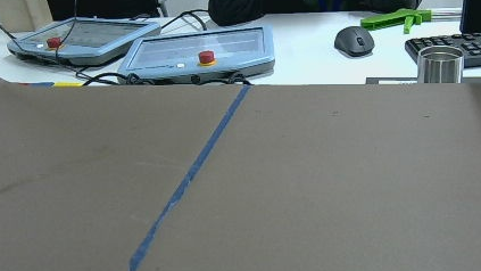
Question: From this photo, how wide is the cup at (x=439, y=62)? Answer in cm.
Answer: 5.6

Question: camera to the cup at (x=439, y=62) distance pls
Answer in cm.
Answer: 66.1

